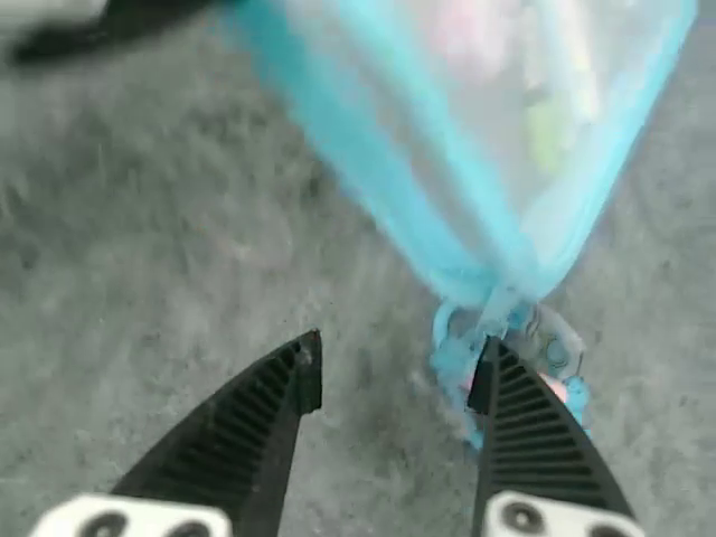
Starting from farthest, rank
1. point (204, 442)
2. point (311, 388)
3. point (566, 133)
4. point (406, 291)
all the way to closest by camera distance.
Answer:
point (566, 133)
point (406, 291)
point (311, 388)
point (204, 442)

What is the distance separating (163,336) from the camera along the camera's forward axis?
16.9 centimetres

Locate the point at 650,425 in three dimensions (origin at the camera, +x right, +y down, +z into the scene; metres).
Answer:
(0.125, 0.070, 0.225)

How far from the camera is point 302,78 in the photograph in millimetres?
185

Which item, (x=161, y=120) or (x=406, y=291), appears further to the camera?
(x=406, y=291)

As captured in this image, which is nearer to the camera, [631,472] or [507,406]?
[507,406]

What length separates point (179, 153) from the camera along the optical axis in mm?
173

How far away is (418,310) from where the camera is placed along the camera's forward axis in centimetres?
19.6

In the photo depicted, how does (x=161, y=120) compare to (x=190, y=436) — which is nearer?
(x=190, y=436)

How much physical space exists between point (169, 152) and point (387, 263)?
0.09 meters

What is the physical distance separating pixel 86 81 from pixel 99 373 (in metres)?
0.10

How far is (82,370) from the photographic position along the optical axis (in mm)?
162

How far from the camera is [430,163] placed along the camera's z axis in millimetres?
192

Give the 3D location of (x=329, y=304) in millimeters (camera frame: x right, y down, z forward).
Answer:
(-15, 13, 186)

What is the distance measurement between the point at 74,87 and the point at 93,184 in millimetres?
32

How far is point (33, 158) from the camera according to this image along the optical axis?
0.526 feet

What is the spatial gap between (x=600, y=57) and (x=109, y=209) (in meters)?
0.21

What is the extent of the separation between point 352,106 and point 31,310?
0.13 m

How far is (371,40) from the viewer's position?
0.19 metres

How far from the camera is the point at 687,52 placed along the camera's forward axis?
24.0 cm

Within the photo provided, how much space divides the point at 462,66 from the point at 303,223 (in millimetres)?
90

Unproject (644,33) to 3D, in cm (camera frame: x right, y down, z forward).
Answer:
(12.9, -11.1, 23.7)

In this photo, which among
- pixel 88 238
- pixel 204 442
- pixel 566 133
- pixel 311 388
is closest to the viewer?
pixel 204 442
